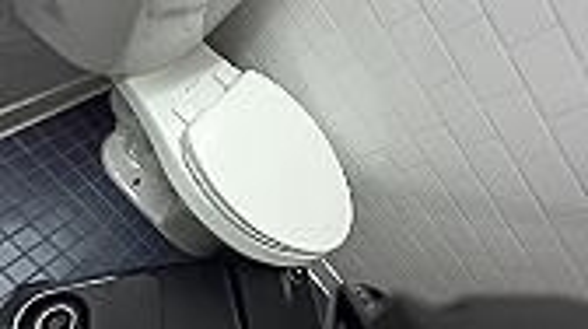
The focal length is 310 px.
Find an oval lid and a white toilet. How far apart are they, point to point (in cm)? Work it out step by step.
Oval lid: at (260, 152), depth ≈ 65.6 cm
White toilet: at (218, 159), depth ≈ 58.4 cm
Difference across the image ≈ 7.4 cm
Depth difference = 65.6 - 58.4 = 7.2 cm
Total distance = √(difference across the image² + depth difference²) = √(7.4² + 7.2²) = 10.3 cm
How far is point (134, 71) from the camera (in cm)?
56.7
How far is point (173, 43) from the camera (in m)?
0.567
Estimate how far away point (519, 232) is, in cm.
72.5
